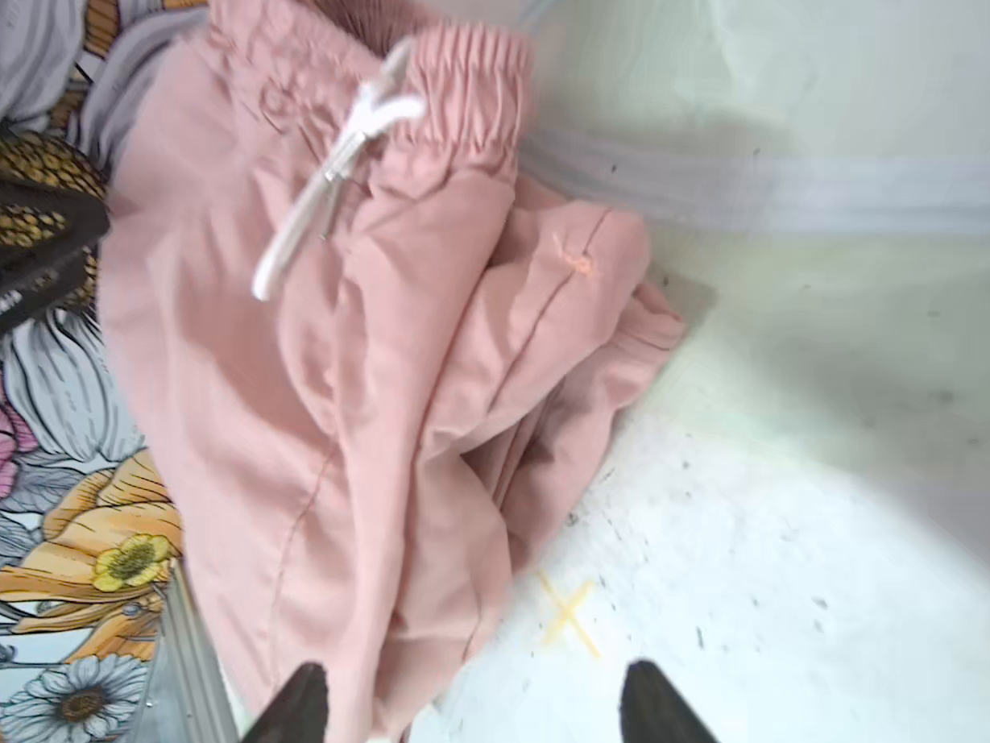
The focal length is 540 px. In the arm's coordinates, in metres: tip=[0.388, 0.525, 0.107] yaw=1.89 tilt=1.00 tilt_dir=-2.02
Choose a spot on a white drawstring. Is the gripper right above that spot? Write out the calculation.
White drawstring: at (379, 107)
Spot straight below the gripper: (698, 609)
Error right in the image ≈ -0.046 m
Error up in the image ≈ 0.132 m
Image right, in the arm's axes = (cos(yaw), sin(yaw)) = (cos(1.89), sin(1.89)) = (-0.314, 0.949)
Image up, in the arm's axes = (-sin(yaw), cos(yaw)) = (-0.949, -0.314)
Move = error right · image right + error up · image up = -0.046 · (-0.314, 0.949) + 0.132 · (-0.949, -0.314) = (-0.111, -0.085) m
New position = tip + move = (0.388, 0.525) + (-0.111, -0.085) = (0.277, 0.440) m
Length of the move = √((-0.111)² + (-0.085)²) = 0.140 m
Lined up (within 0.02 m)? 0.140 ≥ 0.02, so no
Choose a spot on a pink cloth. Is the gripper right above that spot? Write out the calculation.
Pink cloth: at (379, 420)
Spot straight below the gripper: (698, 609)
Error right in the image ≈ -0.041 m
Error up in the image ≈ 0.048 m
Image right, in the arm's axes = (cos(yaw), sin(yaw)) = (cos(1.89), sin(1.89)) = (-0.314, 0.949)
Image up, in the arm's axes = (-sin(yaw), cos(yaw)) = (-0.949, -0.314)
Move = error right · image right + error up · image up = -0.041 · (-0.314, 0.949) + 0.048 · (-0.949, -0.314) = (-0.033, -0.054) m
New position = tip + move = (0.388, 0.525) + (-0.033, -0.054) = (0.355, 0.471) m
Length of the move = √((-0.033)² + (-0.054)²) = 0.063 m
Lined up (within 0.02 m)? 0.063 ≥ 0.02, so no
